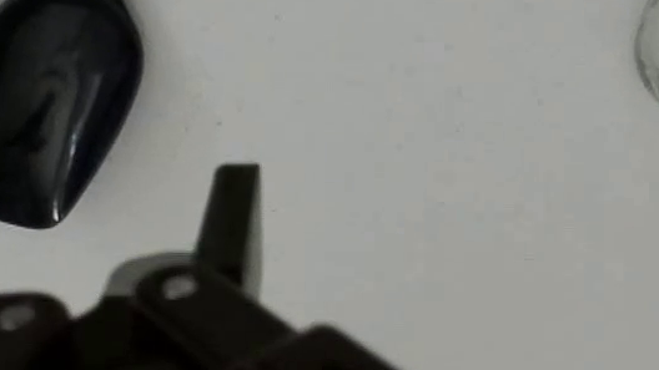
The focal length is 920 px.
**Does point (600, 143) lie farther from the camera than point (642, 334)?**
No.

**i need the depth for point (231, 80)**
I'd say 334 mm.

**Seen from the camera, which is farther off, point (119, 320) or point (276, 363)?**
Point (119, 320) is the more distant one.

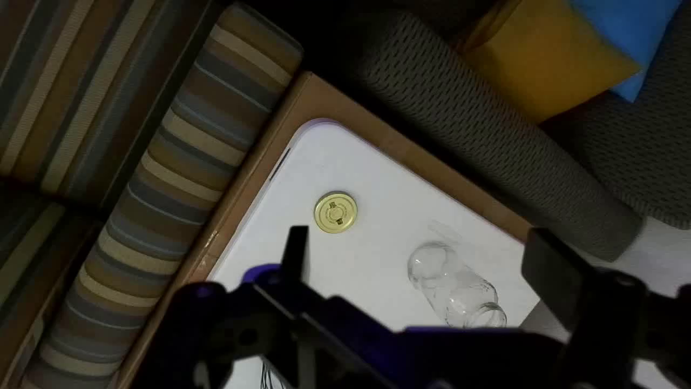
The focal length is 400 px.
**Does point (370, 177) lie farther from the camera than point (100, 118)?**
No.

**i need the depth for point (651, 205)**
I'd say 788 mm.

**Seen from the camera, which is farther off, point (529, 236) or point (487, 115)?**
Point (487, 115) is the more distant one.

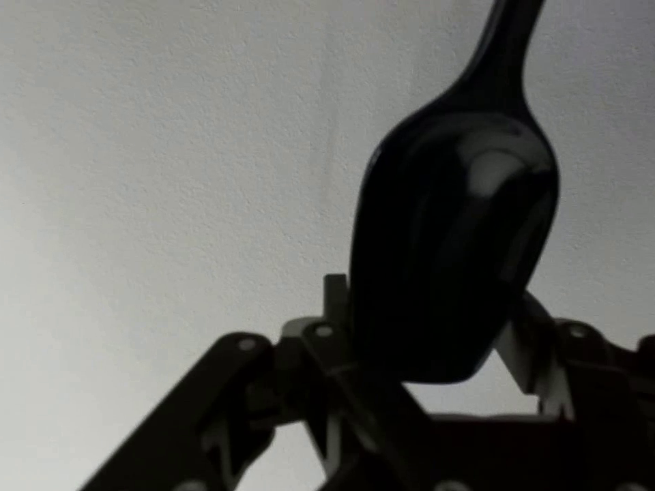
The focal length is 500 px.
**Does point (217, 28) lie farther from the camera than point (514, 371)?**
Yes.

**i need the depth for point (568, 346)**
I'd say 119 mm.

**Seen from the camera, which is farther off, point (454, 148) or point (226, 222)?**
Point (226, 222) is the more distant one.

